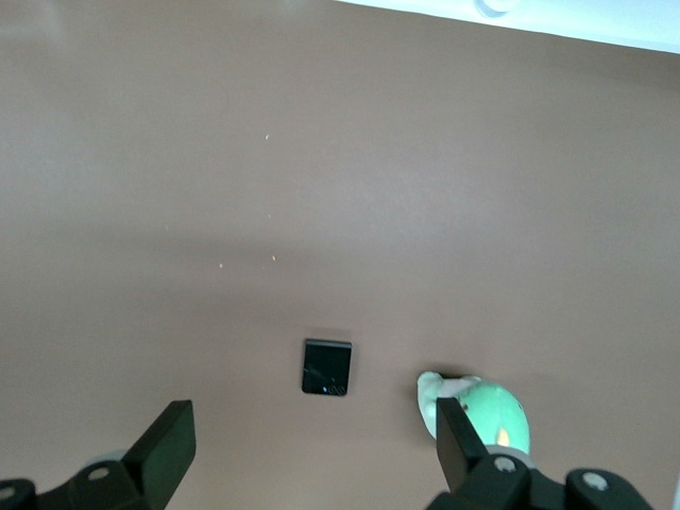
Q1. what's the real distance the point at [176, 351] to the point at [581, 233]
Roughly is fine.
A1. 65 centimeters

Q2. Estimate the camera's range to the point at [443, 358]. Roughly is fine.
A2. 64 centimeters

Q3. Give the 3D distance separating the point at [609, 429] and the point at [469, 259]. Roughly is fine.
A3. 36 centimeters

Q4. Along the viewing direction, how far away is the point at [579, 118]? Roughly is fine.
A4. 61 centimeters

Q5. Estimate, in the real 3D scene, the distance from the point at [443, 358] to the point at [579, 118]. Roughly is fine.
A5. 42 centimeters

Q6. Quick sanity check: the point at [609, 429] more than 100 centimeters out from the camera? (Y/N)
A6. N

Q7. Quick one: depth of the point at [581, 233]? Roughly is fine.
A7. 63 centimeters

